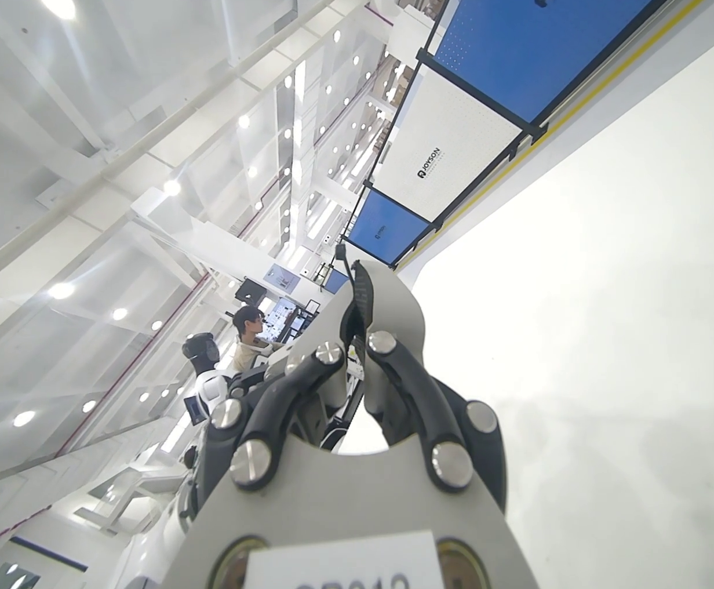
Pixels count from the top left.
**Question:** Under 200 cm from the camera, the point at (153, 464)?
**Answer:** No.

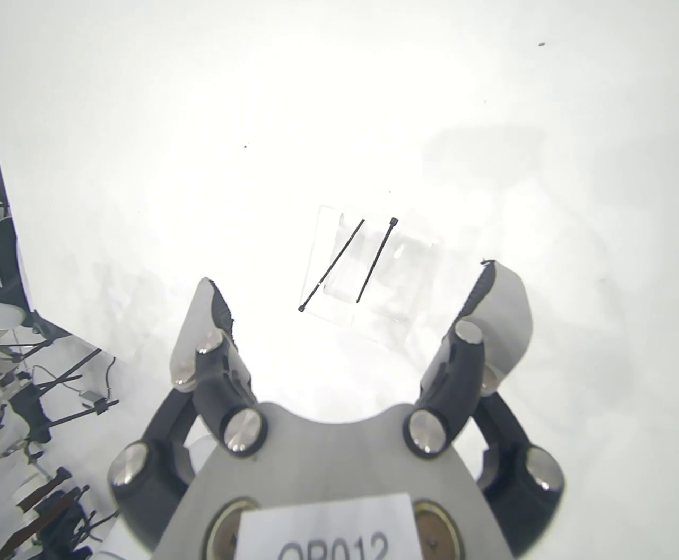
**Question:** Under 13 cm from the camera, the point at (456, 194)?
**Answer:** No.

